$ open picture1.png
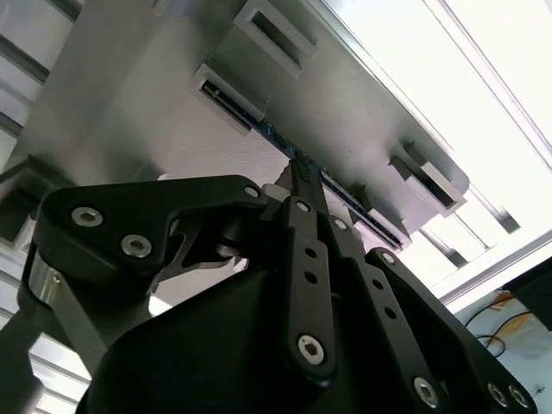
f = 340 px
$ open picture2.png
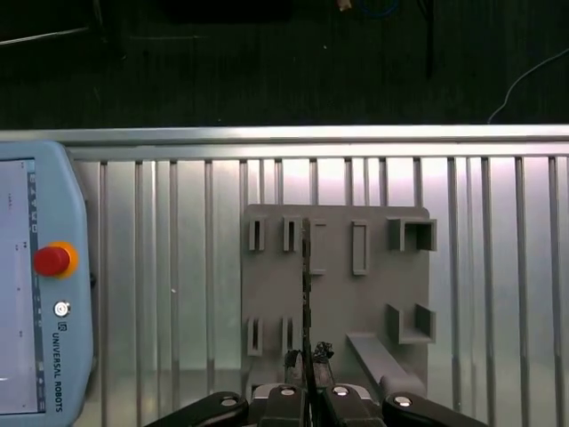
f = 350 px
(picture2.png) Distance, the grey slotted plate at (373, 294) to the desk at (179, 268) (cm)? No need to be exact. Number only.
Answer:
22
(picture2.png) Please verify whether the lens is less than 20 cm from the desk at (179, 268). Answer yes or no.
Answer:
no
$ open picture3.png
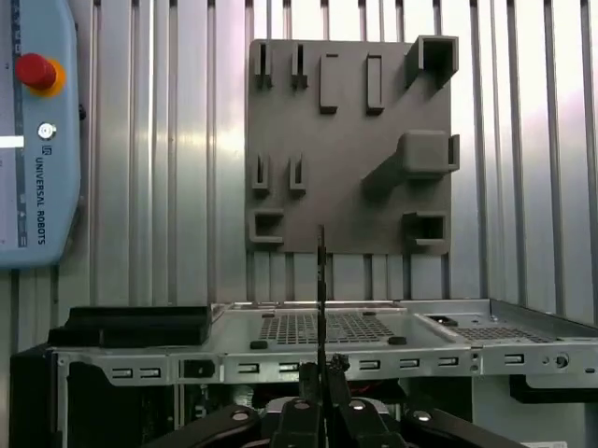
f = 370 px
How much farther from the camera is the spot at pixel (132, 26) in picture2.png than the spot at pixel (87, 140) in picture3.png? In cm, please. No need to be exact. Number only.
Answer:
85
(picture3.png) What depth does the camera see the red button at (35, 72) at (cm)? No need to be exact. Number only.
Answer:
31
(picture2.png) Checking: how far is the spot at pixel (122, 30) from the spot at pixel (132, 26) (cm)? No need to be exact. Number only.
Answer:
4
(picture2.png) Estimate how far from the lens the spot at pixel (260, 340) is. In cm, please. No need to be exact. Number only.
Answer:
36
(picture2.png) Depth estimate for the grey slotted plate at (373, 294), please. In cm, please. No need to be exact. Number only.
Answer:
39
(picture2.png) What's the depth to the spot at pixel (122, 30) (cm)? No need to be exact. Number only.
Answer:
122
